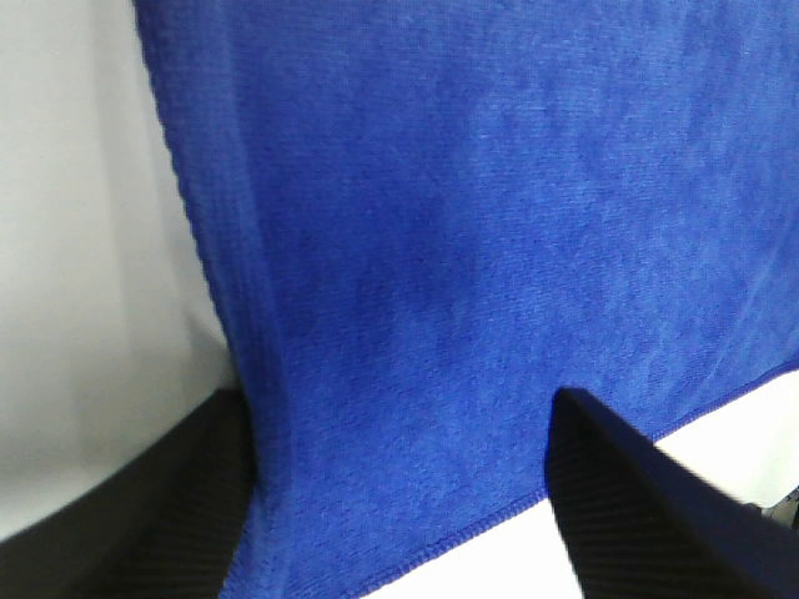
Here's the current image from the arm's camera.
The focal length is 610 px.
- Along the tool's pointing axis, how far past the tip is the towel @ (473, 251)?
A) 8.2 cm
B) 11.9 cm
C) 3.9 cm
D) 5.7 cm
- C)
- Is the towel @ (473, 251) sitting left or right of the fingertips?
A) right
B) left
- A)
